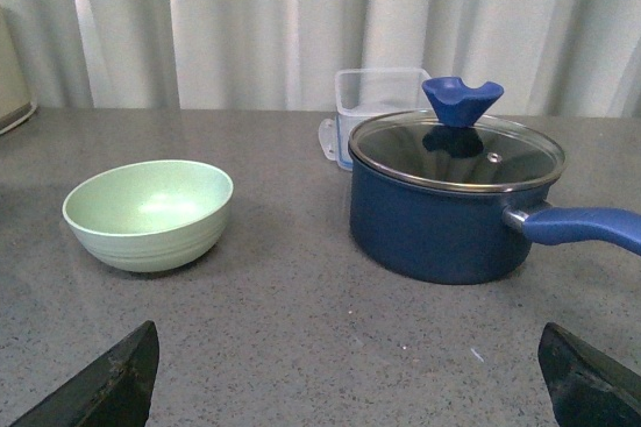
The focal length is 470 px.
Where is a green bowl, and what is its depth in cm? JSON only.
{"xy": [147, 218], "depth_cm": 42.2}
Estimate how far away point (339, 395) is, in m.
0.270
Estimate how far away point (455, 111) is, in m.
0.344
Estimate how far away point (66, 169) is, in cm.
55.8
